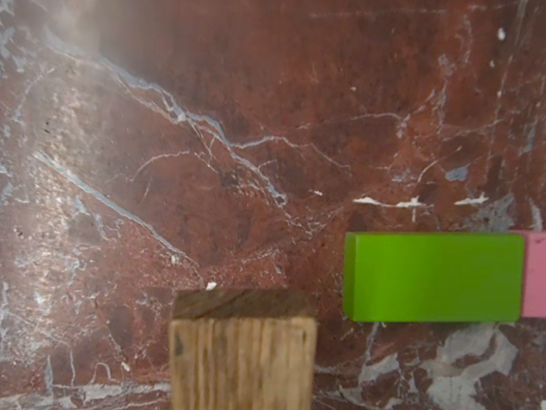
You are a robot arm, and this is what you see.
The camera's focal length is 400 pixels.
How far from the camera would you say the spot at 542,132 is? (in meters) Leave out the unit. 0.167
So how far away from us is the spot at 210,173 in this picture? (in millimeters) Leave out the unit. 153
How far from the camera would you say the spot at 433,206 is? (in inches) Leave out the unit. 6.4
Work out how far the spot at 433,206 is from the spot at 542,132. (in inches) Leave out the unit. 1.9
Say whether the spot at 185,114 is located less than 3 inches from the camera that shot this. No.
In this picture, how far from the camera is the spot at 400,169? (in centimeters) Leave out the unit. 16.1
